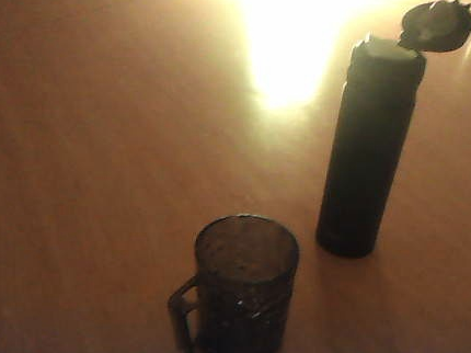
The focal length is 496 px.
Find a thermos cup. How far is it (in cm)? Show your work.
Pixel: (366, 150)
Edge pixels: (320, 242), (429, 2)
Span in the image = √((429 - 320)² + (242 - 2)²) = 264 px
Actual span ≈ 24.8 cm
Depth = focal length · actual span / span in the image = 496 · 24.8 / 264 = 46.6 cm
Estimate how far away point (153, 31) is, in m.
0.968
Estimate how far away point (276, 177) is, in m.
0.627
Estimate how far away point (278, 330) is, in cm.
40.1
